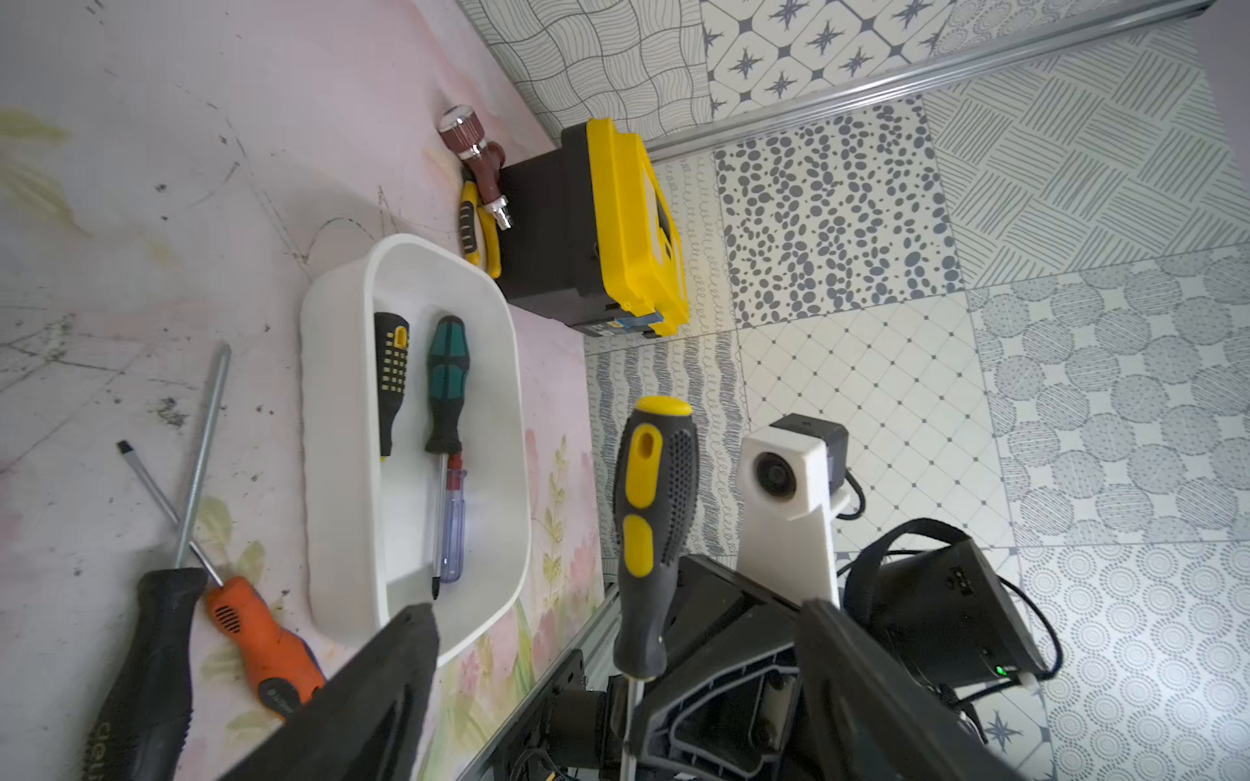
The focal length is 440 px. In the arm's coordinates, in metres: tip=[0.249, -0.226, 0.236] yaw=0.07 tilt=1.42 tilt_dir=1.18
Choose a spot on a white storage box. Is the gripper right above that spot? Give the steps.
White storage box: at (371, 497)
Going straight down, the gripper lands at: (25, 661)
Gap right in the image ≈ 0.060 m
Gap up in the image ≈ 0.070 m
Image right, in the arm's axes = (cos(yaw), sin(yaw)) = (cos(0.07), sin(0.07)) = (0.998, 0.070)
Image up, in the arm's axes = (-sin(yaw), cos(yaw)) = (-0.070, 0.998)
Move = gap right · image right + gap up · image up = 0.060 · (0.998, 0.070) + 0.070 · (-0.070, 0.998) = (0.055, 0.074) m
Goal = tip + move = (0.249, -0.226) + (0.055, 0.074) = (0.304, -0.152) m
Distance to move = √(0.055² + 0.074²) = 0.092 m
Lined up (within 0.02 m)? 0.092 ≥ 0.02, so no
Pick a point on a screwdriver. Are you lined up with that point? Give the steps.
Screwdriver: at (449, 345)
Going straight down, the gripper lands at: (25, 661)
Gap right in the image ≈ 0.116 m
Gap up in the image ≈ 0.216 m
Image right, in the arm's axes = (cos(yaw), sin(yaw)) = (cos(0.07), sin(0.07)) = (0.998, 0.070)
Image up, in the arm's axes = (-sin(yaw), cos(yaw)) = (-0.070, 0.998)
Move = gap right · image right + gap up · image up = 0.116 · (0.998, 0.070) + 0.216 · (-0.070, 0.998) = (0.101, 0.224) m
Goal = tip + move = (0.249, -0.226) + (0.101, 0.224) = (0.350, -0.002) m
Distance to move = √(0.101² + 0.224²) = 0.246 m
Lined up (within 0.02 m)? 0.246 ≥ 0.02, so no
